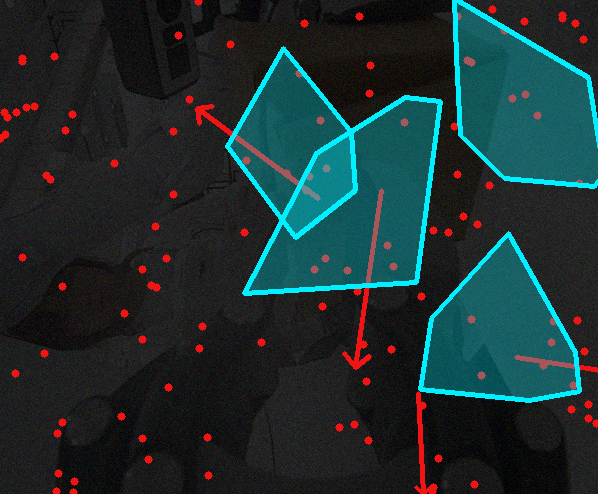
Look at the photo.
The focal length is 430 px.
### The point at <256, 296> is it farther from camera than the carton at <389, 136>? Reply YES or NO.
NO

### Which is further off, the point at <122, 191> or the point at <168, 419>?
The point at <122, 191>

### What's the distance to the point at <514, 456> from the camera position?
Approximately 0.066m

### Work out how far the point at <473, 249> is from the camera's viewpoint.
Approximately 0.394m

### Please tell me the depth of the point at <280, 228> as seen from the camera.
Approximately 0.115m

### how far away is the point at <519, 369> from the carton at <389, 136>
Approximately 0.303m

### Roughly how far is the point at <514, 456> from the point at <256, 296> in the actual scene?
Approximately 0.055m

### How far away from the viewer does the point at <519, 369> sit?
Approximately 0.354m

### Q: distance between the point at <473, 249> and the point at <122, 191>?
Approximately 0.421m

